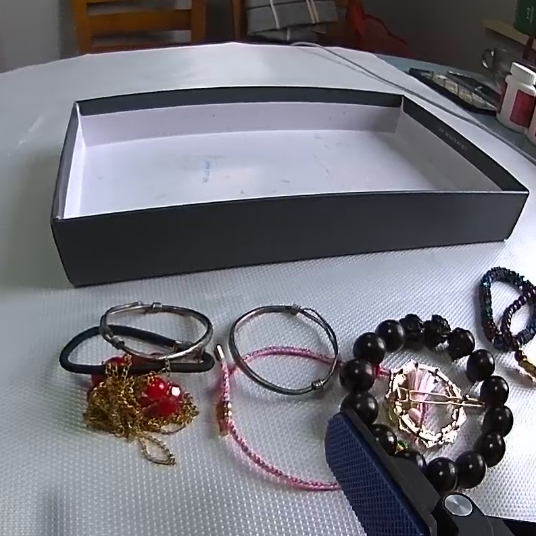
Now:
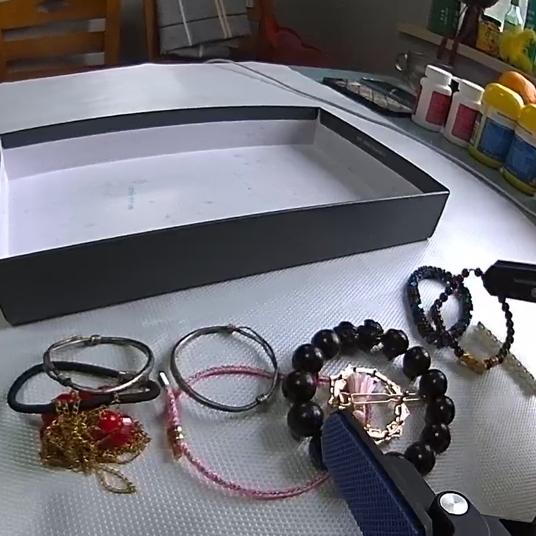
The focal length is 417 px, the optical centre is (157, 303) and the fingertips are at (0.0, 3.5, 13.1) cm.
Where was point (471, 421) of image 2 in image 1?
[528, 435]
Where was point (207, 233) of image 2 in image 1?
[279, 209]
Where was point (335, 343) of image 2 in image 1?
[399, 336]
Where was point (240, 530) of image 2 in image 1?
[274, 518]
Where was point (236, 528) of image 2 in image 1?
[270, 516]
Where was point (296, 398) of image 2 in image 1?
[352, 388]
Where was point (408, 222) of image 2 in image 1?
[485, 220]
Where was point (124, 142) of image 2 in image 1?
[204, 116]
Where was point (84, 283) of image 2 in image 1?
[151, 248]
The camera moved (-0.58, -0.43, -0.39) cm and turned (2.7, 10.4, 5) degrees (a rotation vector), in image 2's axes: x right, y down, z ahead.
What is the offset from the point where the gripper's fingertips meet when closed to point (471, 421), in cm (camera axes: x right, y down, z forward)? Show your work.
Same point in image 1: (528, 435)
Lens distortion: too large to triangulate
Depth ≈ 15.1 cm
Right of the camera ≈ 15.0 cm
Down from the camera ≈ 5.6 cm
Offset = (right, down, depth) - fingertips = (15.0, 5.6, 15.1) - (0.0, 3.5, 13.1) = (15.0, 2.1, 2.0) cm
If I closed now, would that point be between the fingertips? no
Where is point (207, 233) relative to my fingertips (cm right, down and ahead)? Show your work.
Same point in image 1: (279, 209)
Lens distortion: too large to triangulate
Depth ≈ 19.2 cm
Right of the camera = (x - centre x) × depth / focal length = (207 - 157) × 19.2 / 417 = 2.3 cm
Down from the camera = (y - centre y) × depth / focal length = (233 - 303) × 19.2 / 417 = -3.2 cm
Offset = (right, down, depth) - fingertips = (2.3, -3.2, 19.2) - (0.0, 3.5, 13.1) = (2.3, -6.7, 6.1) cm
If I closed now, would that point be between the fingertips? no
